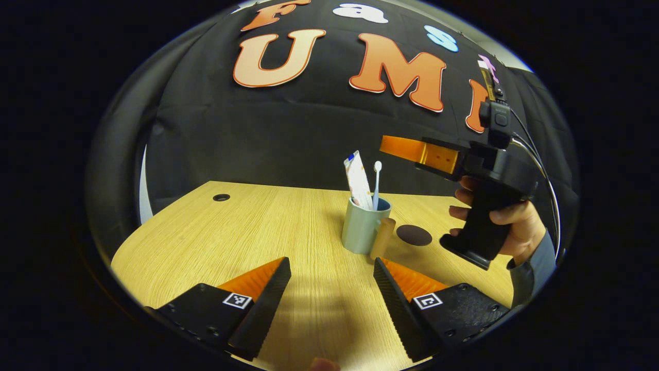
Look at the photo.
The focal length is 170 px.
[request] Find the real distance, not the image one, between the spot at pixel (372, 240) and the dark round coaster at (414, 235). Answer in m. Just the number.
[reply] 0.151
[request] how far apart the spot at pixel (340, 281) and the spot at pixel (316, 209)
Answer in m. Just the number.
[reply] 0.251
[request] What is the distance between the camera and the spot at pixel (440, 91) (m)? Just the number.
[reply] 0.418
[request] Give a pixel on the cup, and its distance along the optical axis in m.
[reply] (363, 226), 0.257 m
